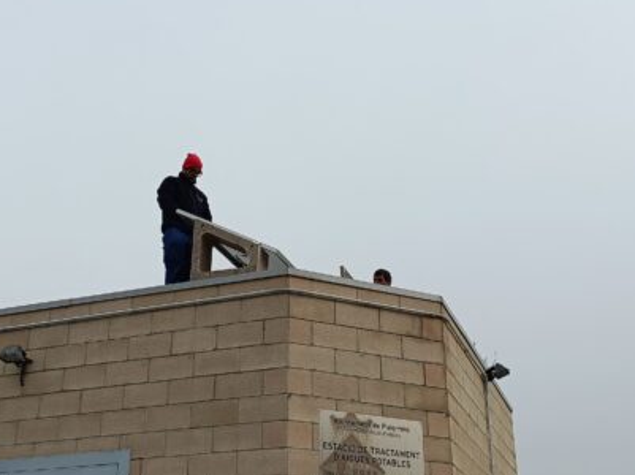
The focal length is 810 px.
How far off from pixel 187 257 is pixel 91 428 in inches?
96.6

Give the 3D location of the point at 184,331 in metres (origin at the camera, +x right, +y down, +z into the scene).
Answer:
(-1.39, 0.99, 8.36)

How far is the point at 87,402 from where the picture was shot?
27.5 feet

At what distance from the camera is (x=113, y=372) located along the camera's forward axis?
27.7 ft

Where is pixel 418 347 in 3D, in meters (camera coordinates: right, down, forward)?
(1.05, 1.16, 8.36)

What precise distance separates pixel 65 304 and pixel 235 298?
2.10 meters

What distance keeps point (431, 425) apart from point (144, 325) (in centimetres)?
317

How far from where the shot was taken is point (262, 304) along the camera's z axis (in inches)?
320

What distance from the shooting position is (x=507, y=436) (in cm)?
1176

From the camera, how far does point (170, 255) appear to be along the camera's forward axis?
9802 mm

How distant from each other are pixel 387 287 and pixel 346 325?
61 cm

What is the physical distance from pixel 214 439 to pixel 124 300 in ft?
6.51

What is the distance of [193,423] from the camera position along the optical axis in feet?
25.8

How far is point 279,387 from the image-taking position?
302 inches

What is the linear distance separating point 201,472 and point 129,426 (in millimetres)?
1001

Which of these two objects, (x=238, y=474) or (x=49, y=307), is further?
(x=49, y=307)

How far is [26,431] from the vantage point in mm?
8482

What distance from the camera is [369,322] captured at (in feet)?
27.1

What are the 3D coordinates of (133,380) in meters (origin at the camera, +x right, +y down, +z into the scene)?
(-1.91, 1.50, 8.32)
